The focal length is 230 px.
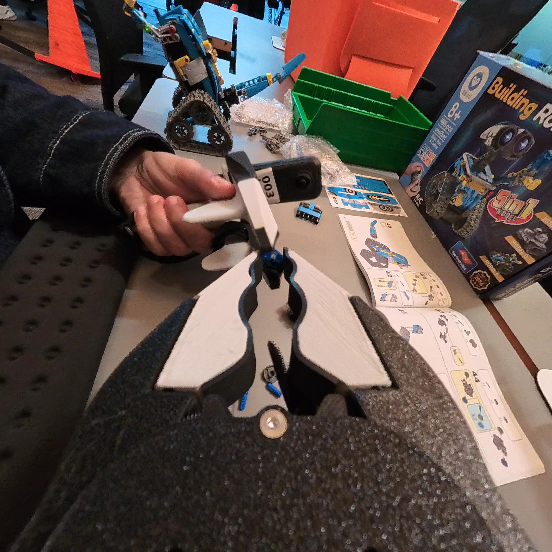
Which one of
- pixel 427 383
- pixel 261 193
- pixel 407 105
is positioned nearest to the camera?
pixel 427 383

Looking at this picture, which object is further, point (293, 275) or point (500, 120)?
point (500, 120)

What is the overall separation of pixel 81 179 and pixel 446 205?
53.3 centimetres

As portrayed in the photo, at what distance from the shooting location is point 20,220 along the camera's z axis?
0.805 feet

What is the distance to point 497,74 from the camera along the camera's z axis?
337 millimetres

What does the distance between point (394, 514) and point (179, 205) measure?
0.705ft

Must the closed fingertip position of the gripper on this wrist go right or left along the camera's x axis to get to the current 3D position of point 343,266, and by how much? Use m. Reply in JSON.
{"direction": "right", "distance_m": 0.100}

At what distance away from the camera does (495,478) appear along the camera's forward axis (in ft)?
0.72

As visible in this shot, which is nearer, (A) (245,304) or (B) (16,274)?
(A) (245,304)

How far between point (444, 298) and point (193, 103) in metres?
0.48

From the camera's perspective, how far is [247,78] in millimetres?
698

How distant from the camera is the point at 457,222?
0.40m

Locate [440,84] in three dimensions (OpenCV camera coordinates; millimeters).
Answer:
(661, -770, 931)

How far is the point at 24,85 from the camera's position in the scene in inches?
9.05

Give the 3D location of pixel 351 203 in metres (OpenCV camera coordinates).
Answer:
(0.143, -0.137, 0.440)

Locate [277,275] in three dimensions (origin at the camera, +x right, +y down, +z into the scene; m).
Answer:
(0.001, 0.000, 0.142)

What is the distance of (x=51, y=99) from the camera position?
226 millimetres

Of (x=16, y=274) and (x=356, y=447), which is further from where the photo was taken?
(x=16, y=274)

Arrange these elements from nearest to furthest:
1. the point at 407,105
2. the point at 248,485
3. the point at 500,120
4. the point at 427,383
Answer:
the point at 248,485
the point at 427,383
the point at 500,120
the point at 407,105

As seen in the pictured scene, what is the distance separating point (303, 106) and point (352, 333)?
68.8cm

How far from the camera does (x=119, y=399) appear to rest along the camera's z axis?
2.37 inches

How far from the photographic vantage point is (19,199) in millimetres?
240

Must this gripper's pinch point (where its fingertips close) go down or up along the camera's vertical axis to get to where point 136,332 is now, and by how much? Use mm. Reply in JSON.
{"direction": "down", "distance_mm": 68}

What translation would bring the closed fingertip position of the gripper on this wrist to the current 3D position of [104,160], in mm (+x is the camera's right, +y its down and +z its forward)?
(-152, -88, 54)

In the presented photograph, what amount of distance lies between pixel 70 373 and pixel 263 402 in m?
0.15

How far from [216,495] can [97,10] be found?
1.24 meters

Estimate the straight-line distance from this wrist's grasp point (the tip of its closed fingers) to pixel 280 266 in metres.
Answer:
0.01
